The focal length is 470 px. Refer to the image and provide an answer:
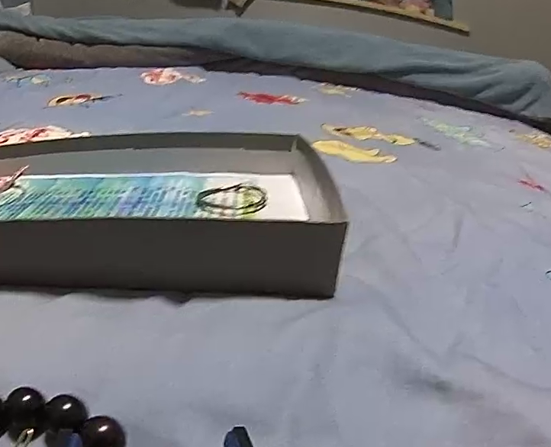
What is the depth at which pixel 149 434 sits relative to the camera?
0.128m

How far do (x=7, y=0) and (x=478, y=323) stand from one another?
2495mm

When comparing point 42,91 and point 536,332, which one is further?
point 42,91

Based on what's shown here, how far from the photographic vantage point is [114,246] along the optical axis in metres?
0.195

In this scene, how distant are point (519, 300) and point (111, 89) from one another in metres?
0.805

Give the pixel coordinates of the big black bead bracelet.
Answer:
(24, 402)

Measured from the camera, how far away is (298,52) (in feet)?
3.924

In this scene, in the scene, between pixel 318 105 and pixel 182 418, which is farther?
pixel 318 105

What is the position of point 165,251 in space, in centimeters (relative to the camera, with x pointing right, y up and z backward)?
(-4.7, -1.2, -19.7)

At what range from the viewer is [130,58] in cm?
118.6

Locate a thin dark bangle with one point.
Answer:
(230, 197)

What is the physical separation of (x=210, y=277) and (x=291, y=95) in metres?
0.757

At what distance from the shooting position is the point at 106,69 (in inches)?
43.78

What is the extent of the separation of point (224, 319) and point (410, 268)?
11.9cm

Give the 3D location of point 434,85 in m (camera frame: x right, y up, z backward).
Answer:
(0.428, 0.372, -1.151)

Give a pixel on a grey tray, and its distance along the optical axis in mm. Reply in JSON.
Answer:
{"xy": [77, 268], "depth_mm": 198}

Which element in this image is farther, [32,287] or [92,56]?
[92,56]

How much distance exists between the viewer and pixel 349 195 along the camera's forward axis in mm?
362

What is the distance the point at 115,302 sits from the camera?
7.54 inches

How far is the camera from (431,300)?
0.727 feet
